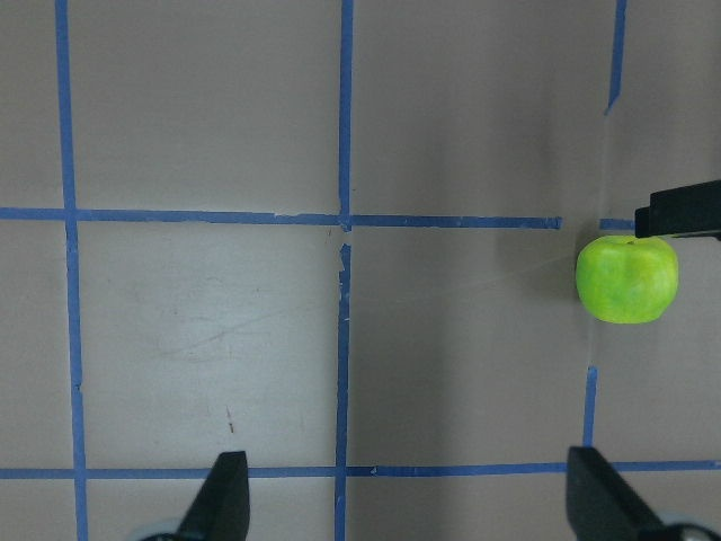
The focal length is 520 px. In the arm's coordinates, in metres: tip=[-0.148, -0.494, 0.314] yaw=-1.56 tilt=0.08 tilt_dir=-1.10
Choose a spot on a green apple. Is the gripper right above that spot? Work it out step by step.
Green apple: pixel (628, 280)
Where the gripper would land: (354, 309)
Offset right in the picture ≈ 0.215 m
Offset up in the picture ≈ 0.027 m
Picture right, in the arm's axes = (cos(yaw), sin(yaw)) = (cos(-1.56), sin(-1.56)) = (0.011, -1.000)
Picture up, in the arm's axes = (-sin(yaw), cos(yaw)) = (1.000, 0.011)
Move = offset right × picture right + offset up × picture up = 0.215 × (0.011, -1.000) + 0.027 × (1.000, 0.011) = (0.029, -0.215) m
Target = tip + move = (-0.148, -0.494) + (0.029, -0.215) = (-0.119, -0.709) m
Length of the move = √(0.029² + (-0.215)²) = 0.217 m
Lined up (within 0.02 m)? 0.217 ≥ 0.02, so no
